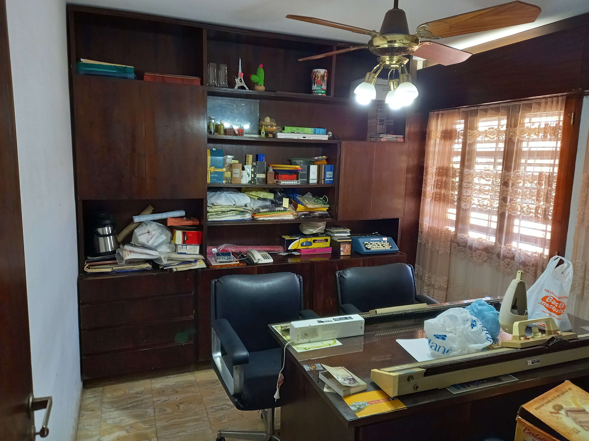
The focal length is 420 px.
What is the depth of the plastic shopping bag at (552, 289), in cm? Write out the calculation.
Edge pixels: (560, 256), (559, 330)
Real span ≈ 36.6 cm
Span in pixels = √((560 - 559)² + (330 - 256)²) = 74 px
Depth = focal length × real span / span in pixels = 420 × 36.6 / 74 = 207.7 cm
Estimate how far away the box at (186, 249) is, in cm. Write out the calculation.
Edge pixels: (176, 249), (199, 249)
Real span ≈ 17.1 cm
Span in pixels = 199 - 176 = 23 px
Depth = focal length × real span / span in pixels = 420 × 17.1 / 23 = 312.3 cm
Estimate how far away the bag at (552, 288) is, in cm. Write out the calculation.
Edge pixels: (561, 256), (559, 329)
Real span ≈ 36.4 cm
Span in pixels = √((561 - 559)² + (329 - 256)²) = 73 px
Depth = focal length × real span / span in pixels = 420 × 36.4 / 73 = 209.4 cm
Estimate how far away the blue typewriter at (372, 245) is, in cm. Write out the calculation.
Edge pixels: (351, 245), (396, 244)
Real span ≈ 39.8 cm
Span in pixels = √((396 - 351)² + (245 - 244)²) = 45 px
Depth = focal length × real span / span in pixels = 420 × 39.8 / 45 = 371.5 cm
